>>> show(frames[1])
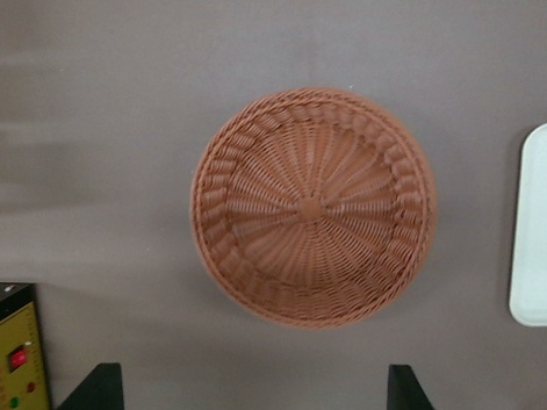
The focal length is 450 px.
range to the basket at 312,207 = 22.9 inches.
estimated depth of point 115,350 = 25.9 inches.
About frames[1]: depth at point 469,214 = 22.5 inches.
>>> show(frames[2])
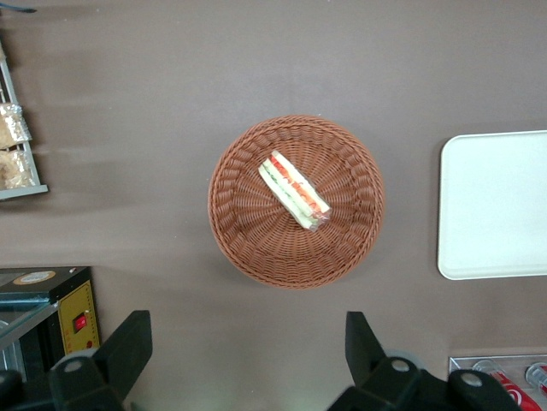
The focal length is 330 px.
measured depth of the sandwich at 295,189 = 19.9 inches.
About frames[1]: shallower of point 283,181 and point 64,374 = Point 283,181.
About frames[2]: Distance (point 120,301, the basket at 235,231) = 10.8 inches.
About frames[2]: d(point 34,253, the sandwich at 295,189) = 20.5 inches.
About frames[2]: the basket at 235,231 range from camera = 23.6 inches.
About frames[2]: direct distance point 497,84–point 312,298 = 19.7 inches.
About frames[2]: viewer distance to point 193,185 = 23.8 inches.
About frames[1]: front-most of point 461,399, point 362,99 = Point 362,99.
